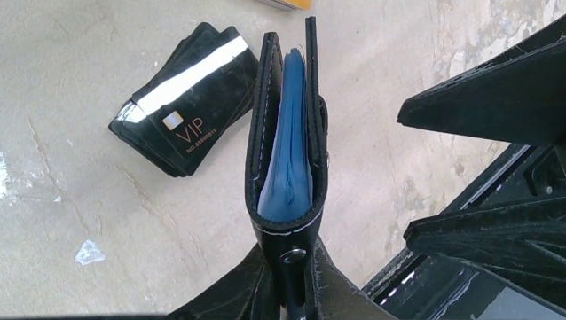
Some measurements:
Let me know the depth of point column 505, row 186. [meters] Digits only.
0.429
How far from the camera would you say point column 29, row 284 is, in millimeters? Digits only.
255
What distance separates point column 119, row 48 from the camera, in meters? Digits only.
0.269
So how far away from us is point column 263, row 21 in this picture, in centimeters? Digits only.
30.8
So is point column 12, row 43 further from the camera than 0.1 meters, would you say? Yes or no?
yes
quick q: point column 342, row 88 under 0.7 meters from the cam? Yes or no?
yes
